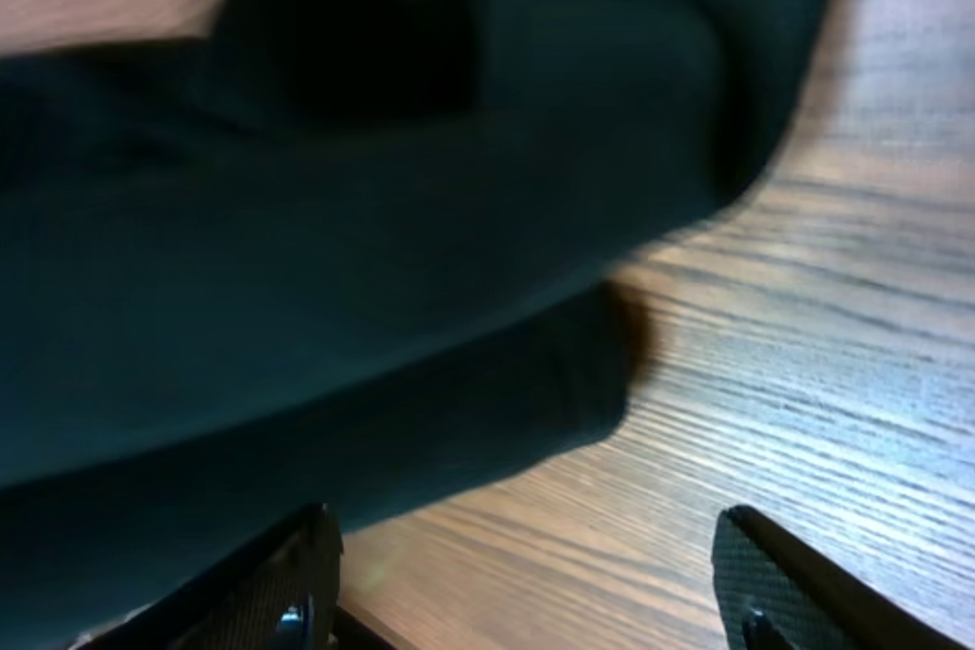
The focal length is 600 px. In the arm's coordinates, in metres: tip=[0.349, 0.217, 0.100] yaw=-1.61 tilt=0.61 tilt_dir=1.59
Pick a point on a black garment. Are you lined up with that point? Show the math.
Black garment: pixel (287, 215)
Spot straight below the gripper: (742, 301)
Offset right in the image ≈ -0.078 m
Offset up in the image ≈ 0.034 m
Image right, in the arm's axes = (cos(yaw), sin(yaw)) = (cos(-1.61), sin(-1.61)) = (-0.039, -0.999)
Image up, in the arm's axes = (-sin(yaw), cos(yaw)) = (0.999, -0.039)
Move = offset right · image right + offset up · image up = -0.078 · (-0.039, -0.999) + 0.034 · (0.999, -0.039) = (0.037, 0.077) m
New position = tip + move = (0.349, 0.217) + (0.037, 0.077) = (0.386, 0.294) m
Distance to move = √(0.037² + 0.077²) = 0.085 m
Lined up (within 0.02 m)? 0.085 ≥ 0.02, so no
